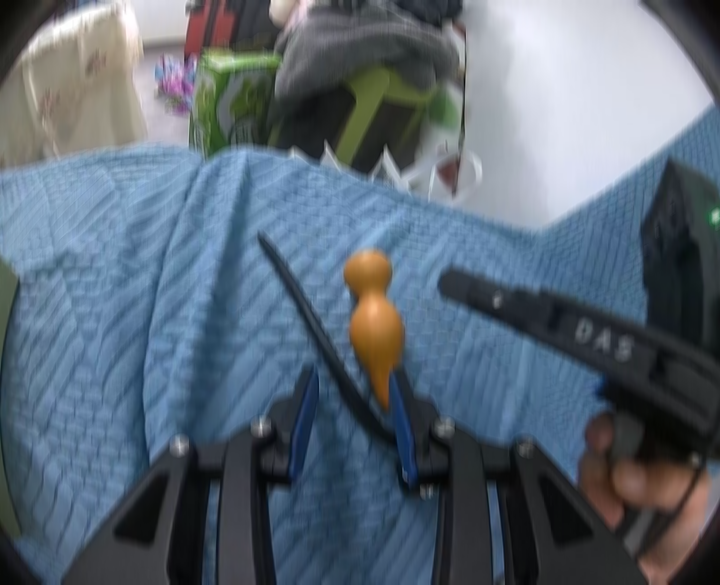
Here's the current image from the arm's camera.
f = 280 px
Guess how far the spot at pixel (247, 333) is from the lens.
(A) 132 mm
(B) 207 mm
A
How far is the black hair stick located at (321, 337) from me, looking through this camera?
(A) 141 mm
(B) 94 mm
A
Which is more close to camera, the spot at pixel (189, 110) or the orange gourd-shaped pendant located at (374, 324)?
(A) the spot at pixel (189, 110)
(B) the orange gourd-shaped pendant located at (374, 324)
B
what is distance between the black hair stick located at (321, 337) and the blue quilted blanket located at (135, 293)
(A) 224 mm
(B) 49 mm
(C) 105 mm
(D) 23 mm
C
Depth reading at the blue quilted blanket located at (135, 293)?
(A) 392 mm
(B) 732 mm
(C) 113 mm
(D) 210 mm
C
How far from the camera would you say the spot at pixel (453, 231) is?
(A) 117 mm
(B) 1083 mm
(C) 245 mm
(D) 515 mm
C
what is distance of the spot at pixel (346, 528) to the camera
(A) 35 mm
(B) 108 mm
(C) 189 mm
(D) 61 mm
B
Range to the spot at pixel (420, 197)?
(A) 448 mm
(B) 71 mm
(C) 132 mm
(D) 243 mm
D
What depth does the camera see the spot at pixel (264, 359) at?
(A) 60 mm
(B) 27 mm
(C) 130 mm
C
